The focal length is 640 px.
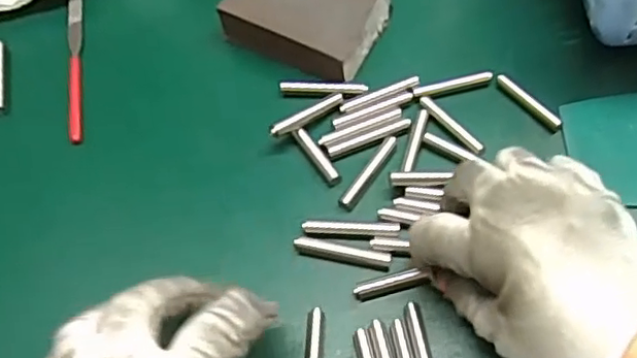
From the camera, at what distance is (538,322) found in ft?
0.756

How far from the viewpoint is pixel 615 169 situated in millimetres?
326

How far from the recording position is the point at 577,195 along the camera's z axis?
0.832 feet

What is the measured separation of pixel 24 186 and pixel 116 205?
49mm

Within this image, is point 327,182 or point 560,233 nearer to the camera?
point 560,233

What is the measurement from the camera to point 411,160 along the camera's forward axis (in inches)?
13.56

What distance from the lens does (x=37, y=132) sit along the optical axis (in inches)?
15.13

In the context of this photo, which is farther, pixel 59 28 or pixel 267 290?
pixel 59 28

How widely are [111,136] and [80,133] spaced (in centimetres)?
1.5

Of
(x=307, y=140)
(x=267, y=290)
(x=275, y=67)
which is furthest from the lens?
(x=275, y=67)

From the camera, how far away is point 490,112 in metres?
0.359

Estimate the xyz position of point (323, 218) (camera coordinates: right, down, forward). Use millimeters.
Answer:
(4, 20, 333)

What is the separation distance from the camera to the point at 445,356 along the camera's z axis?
28.8cm

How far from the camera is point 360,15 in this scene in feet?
1.238

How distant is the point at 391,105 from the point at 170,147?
0.122 m

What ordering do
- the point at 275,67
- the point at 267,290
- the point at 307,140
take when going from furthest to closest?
the point at 275,67, the point at 307,140, the point at 267,290

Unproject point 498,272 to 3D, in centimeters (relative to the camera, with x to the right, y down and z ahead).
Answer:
(7.0, 3.7, 23.9)

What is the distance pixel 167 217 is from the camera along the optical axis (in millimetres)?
350

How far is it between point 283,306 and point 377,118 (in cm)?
11.7

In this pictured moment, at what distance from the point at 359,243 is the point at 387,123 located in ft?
0.246

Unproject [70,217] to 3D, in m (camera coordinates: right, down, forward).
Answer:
(-0.119, 0.020, 0.354)

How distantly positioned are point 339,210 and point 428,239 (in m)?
0.073

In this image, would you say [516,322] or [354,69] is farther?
[354,69]
